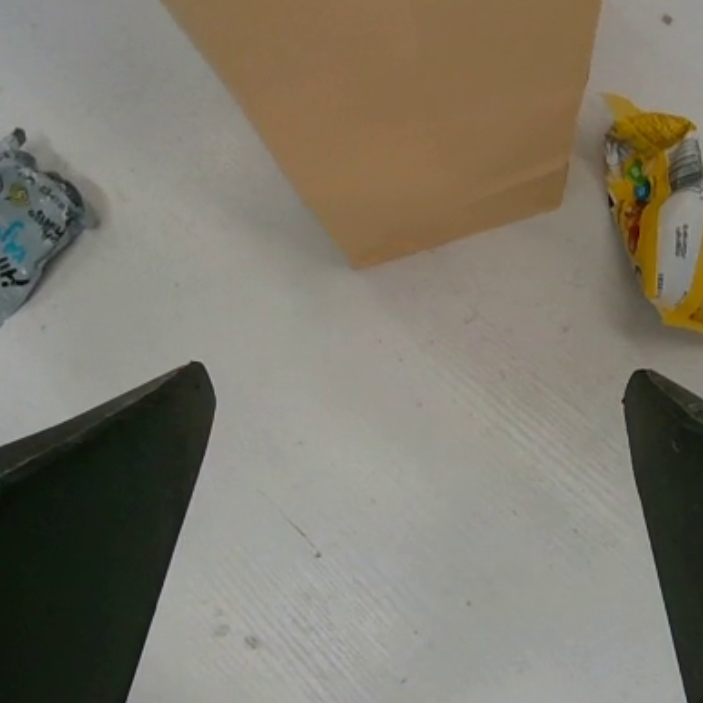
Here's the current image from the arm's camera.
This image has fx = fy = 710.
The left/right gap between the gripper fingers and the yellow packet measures 10.5 cm right.
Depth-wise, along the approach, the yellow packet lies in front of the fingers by 18.0 cm.
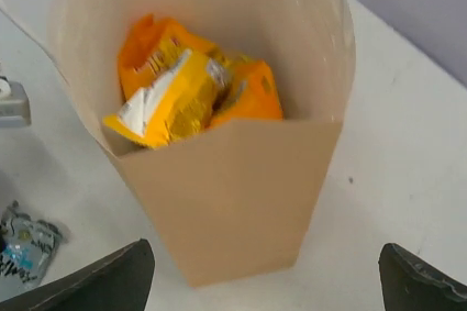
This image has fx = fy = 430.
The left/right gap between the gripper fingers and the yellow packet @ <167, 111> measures 7.2 cm left.
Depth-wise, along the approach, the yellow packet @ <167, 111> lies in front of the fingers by 14.7 cm.
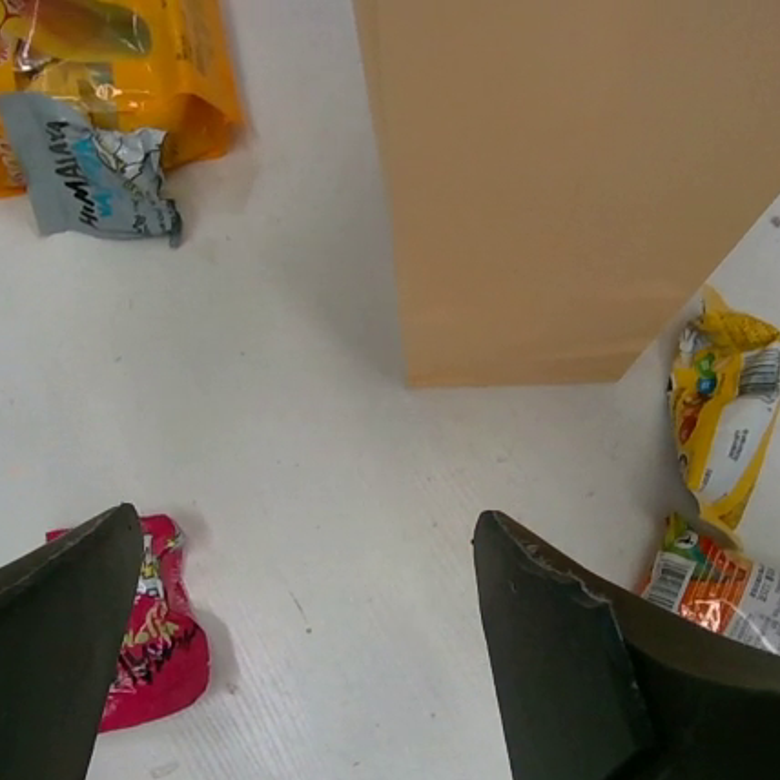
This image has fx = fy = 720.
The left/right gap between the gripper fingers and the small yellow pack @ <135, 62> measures 10.3 cm left.
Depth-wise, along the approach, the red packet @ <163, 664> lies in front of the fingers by 5.8 cm.
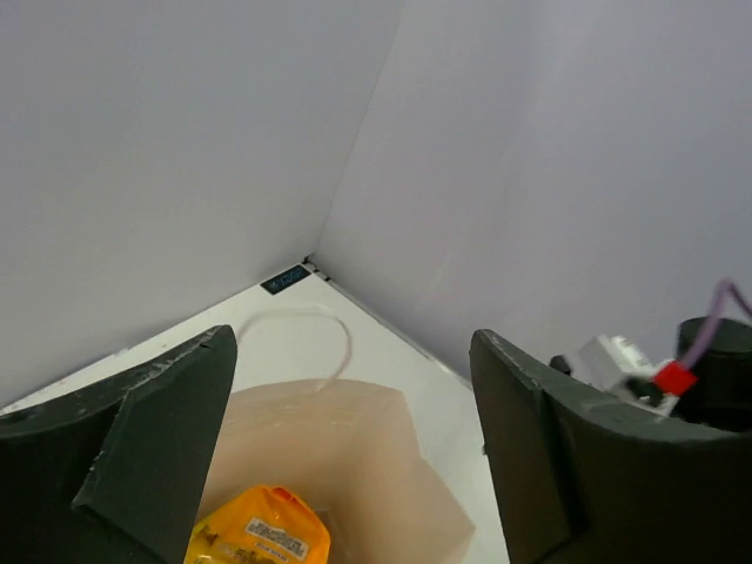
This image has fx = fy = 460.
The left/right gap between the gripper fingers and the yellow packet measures 7.0 cm left.
